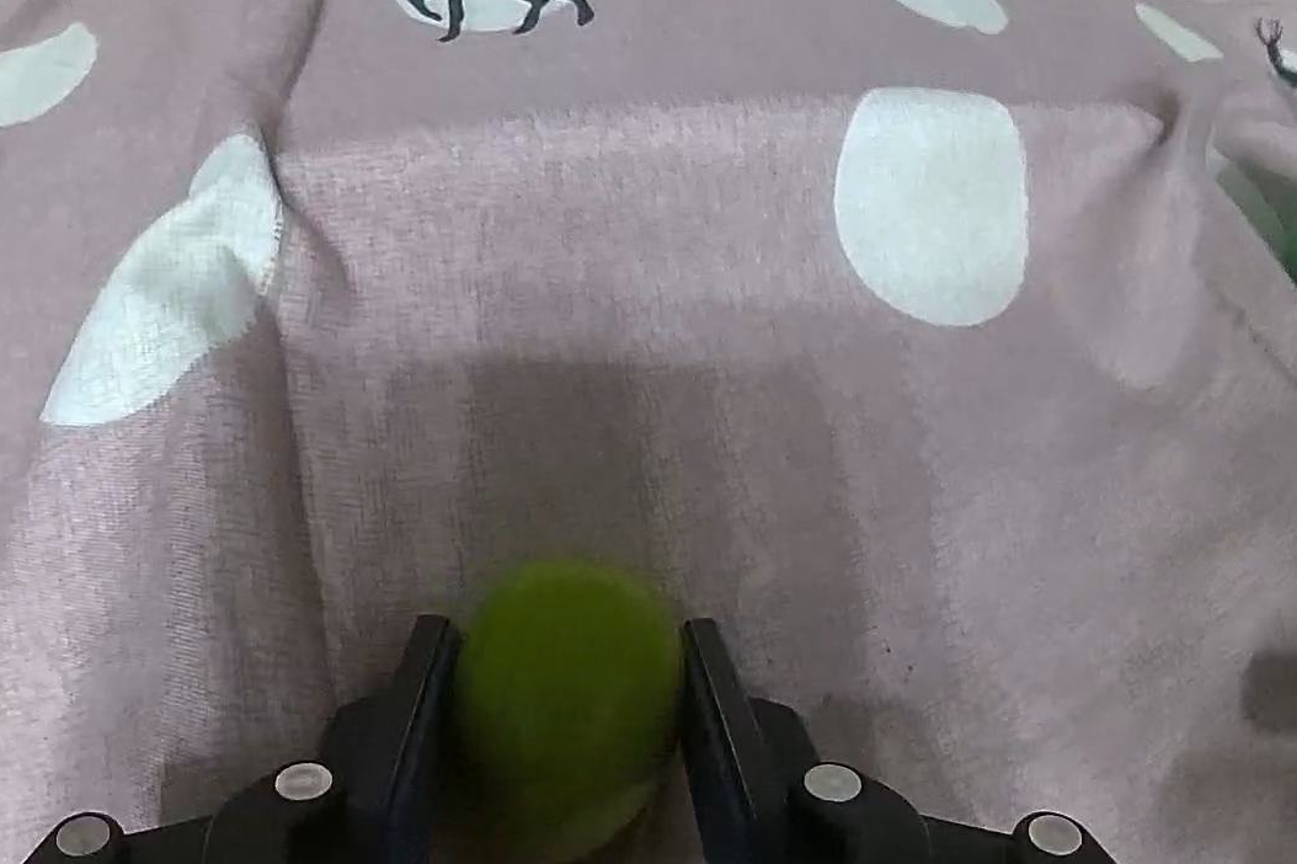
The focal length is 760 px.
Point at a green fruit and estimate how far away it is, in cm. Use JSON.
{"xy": [571, 667], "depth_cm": 9.6}
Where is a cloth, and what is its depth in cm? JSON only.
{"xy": [167, 323], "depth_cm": 12.0}
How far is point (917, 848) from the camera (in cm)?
6.5
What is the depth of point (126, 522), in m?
0.108
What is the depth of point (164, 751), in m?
0.089
